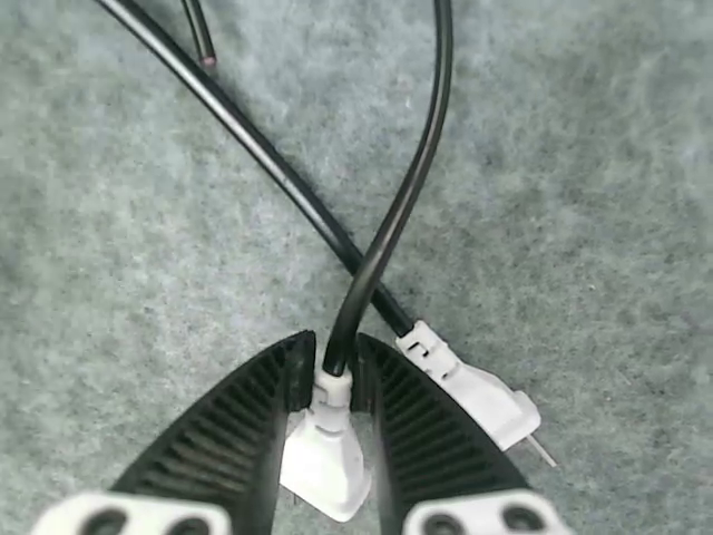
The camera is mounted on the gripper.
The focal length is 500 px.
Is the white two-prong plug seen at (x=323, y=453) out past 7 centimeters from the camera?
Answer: Yes
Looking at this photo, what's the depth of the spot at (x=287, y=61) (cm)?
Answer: About 12.3 centimeters
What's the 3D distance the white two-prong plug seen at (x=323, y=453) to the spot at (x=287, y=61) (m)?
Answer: About 0.098 meters
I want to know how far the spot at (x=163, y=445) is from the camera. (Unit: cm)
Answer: About 8.8 centimeters
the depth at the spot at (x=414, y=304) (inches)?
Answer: About 5.4 inches
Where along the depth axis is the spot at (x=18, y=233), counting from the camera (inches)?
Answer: About 5.3 inches
